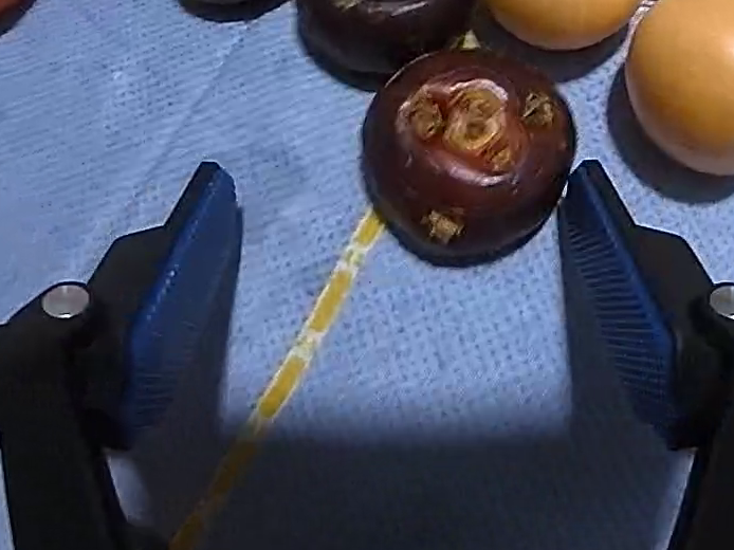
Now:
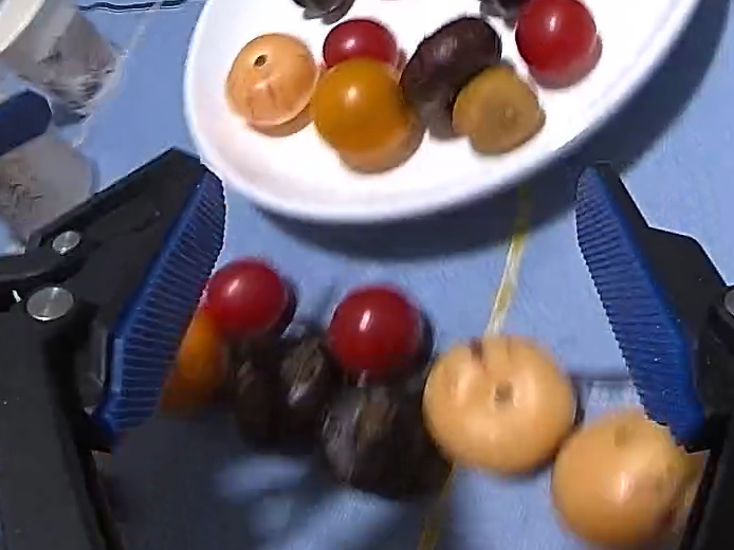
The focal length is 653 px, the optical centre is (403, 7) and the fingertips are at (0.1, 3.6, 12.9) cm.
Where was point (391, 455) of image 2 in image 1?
out of view
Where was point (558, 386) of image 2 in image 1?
out of view
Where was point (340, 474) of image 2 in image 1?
[332, 5]
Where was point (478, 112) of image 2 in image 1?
out of view
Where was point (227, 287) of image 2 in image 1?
out of view
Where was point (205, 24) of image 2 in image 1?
out of view
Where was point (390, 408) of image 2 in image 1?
out of view
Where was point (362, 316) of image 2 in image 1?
out of view
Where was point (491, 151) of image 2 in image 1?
out of view
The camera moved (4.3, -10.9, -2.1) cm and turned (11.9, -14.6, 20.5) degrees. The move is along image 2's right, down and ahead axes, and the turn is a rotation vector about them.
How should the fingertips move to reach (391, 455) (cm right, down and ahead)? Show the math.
Match in image 1: out of view, so can't triangulate
Depth ≈ 15.2 cm
Right of the camera ≈ -0.3 cm
Down from the camera ≈ 12.6 cm
From the fingertips = (right, down, depth) - fingertips = (-0.3, 12.6, 15.2) - (0.1, 3.6, 12.9) = (-0.4, 9.0, 2.3) cm
Between the fingers? no
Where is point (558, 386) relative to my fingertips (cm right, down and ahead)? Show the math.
Match in image 1: out of view, so can't triangulate
Depth ≈ 14.5 cm
Right of the camera ≈ 4.0 cm
Down from the camera ≈ 9.8 cm
From the fingertips = (right, down, depth) - fingertips = (4.0, 9.8, 14.5) - (0.1, 3.6, 12.9) = (3.9, 6.2, 1.6) cm
Between the fingers? no
